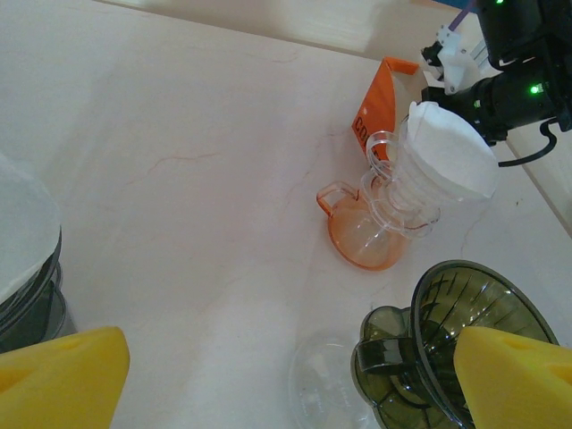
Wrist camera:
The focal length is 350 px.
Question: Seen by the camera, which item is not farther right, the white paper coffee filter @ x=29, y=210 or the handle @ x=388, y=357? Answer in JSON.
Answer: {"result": "the white paper coffee filter"}

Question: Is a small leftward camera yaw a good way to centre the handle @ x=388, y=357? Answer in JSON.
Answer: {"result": "no"}

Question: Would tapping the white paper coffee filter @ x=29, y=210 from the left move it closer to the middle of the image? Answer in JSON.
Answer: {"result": "yes"}

